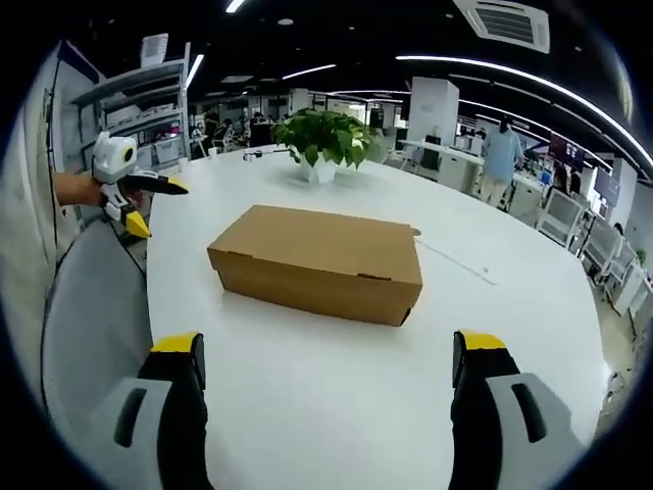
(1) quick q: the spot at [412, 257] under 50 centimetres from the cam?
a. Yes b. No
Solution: a. Yes
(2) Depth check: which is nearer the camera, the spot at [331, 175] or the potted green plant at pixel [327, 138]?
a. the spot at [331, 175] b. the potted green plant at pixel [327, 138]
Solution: b. the potted green plant at pixel [327, 138]
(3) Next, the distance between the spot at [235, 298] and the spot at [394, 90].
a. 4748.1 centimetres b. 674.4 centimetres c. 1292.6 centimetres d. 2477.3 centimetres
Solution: b. 674.4 centimetres
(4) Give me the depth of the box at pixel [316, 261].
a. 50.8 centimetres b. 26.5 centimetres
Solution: b. 26.5 centimetres
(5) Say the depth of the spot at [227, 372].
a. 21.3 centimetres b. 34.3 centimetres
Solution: a. 21.3 centimetres
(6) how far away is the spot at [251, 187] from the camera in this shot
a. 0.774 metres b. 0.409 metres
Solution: a. 0.774 metres
